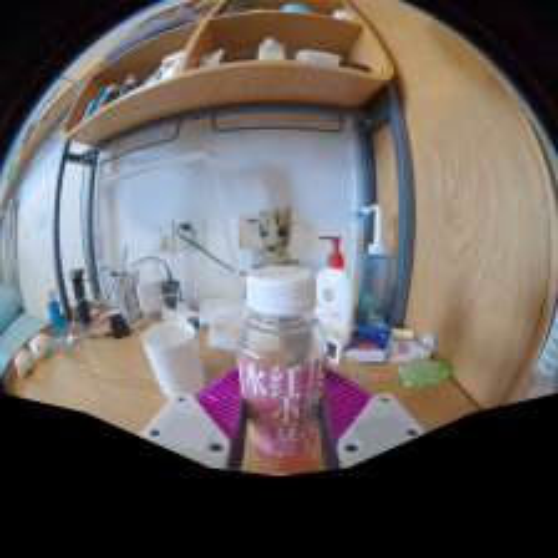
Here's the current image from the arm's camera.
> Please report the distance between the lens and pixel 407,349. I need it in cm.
I'd estimate 31.2 cm.
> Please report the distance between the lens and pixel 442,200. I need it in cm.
I'd estimate 26.5 cm.
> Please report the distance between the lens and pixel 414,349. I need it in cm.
I'd estimate 30.3 cm.
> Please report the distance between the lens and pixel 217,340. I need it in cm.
I'd estimate 35.8 cm.
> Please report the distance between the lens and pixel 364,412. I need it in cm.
I'd estimate 8.3 cm.
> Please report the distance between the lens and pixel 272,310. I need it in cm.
I'd estimate 9.3 cm.
